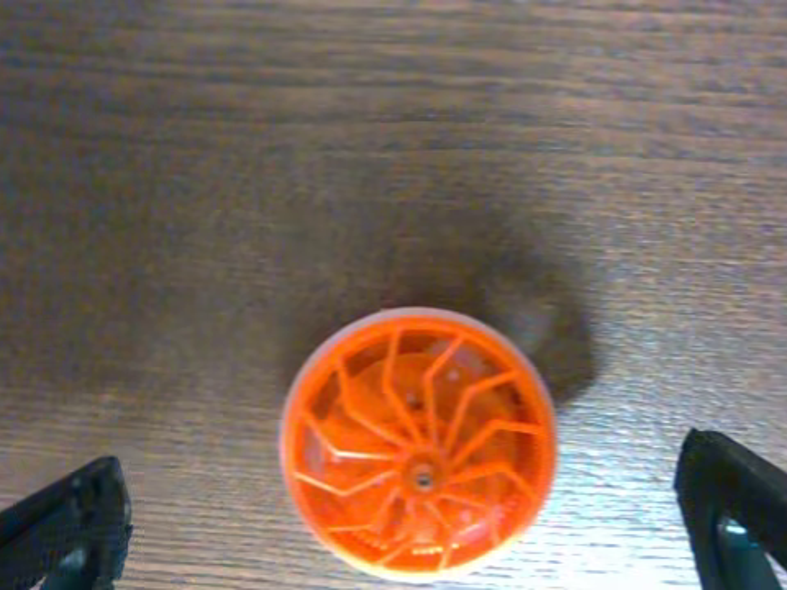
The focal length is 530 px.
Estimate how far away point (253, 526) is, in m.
0.12
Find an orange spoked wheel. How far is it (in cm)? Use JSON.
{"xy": [418, 420], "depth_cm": 9.8}
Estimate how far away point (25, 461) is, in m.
0.12
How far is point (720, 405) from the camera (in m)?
0.12
